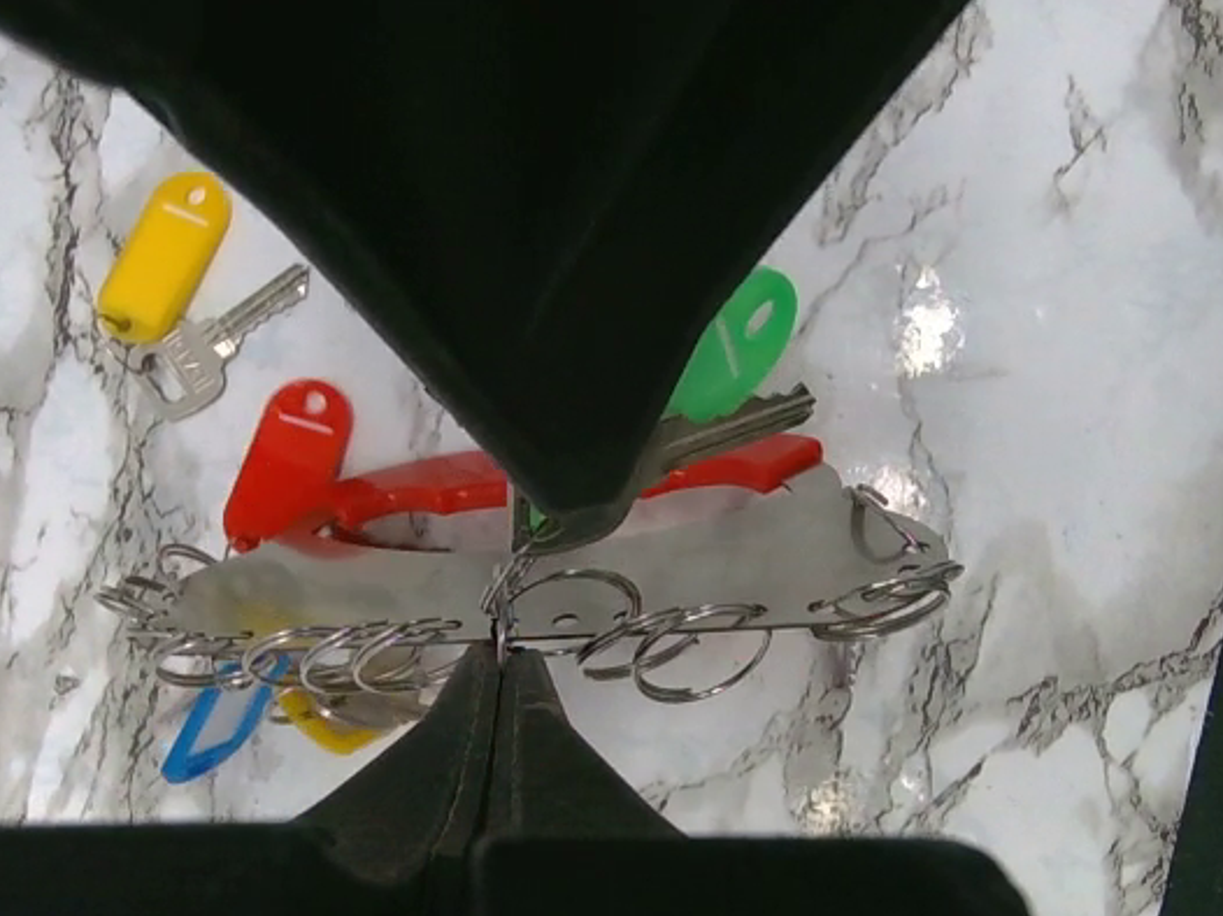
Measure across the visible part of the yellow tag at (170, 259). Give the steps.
Physical size ≈ 2.2 cm
Endpoints: (128, 237), (202, 276)
Size in the image = √((202 − 128)² + (276 − 237)²) = 84 px
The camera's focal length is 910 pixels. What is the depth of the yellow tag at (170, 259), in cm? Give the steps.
Distance from the camera = focal length × physical size ÷ size in the image = 910 × 2.2 ÷ 84 = 23.8 cm
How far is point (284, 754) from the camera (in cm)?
22.9
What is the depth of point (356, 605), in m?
0.167
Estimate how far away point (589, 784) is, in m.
0.090
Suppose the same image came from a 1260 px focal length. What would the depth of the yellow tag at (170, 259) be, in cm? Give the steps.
Distance from the camera = focal length × physical size ÷ size in the image = 1260 × 2.2 ÷ 84 = 33.0 cm
